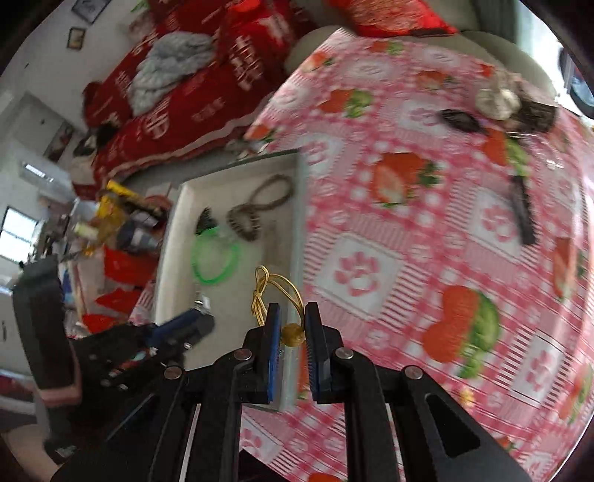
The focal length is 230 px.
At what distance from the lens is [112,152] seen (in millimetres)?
1307

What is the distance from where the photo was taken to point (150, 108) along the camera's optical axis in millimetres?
1072

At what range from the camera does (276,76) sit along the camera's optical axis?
0.725 metres

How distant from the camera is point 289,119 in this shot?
33.7 cm

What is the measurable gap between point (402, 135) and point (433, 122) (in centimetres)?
5.7

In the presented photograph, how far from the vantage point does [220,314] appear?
0.871 ft

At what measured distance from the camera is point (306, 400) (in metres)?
0.202

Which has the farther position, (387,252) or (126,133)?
(126,133)

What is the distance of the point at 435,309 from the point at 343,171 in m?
0.189

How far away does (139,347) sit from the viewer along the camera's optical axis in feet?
0.493

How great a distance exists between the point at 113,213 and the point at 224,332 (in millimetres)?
748

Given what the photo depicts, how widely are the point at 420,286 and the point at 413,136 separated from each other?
7.53 inches

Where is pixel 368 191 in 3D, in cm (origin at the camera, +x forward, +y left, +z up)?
(24.3, -8.9, 7.0)

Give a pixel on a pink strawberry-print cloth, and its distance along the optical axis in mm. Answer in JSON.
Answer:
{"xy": [408, 208], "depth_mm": 218}

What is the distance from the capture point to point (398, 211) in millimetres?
222

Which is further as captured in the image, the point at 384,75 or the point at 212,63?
the point at 212,63

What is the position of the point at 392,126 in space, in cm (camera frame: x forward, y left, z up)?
(25.4, -13.8, 17.3)

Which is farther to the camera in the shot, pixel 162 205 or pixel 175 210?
pixel 162 205

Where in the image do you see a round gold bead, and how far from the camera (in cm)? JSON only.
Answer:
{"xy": [292, 334], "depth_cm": 12.2}
